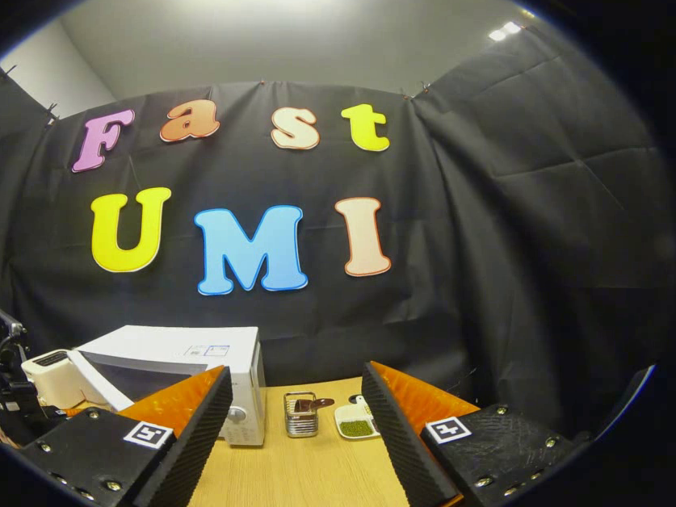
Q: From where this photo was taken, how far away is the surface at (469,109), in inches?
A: ~29.5 in
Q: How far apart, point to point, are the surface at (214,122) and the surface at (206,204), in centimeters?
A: ~39.5 cm
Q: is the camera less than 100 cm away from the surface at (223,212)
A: yes
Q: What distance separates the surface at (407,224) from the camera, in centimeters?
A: ~93.6 cm
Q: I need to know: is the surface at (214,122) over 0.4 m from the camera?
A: yes
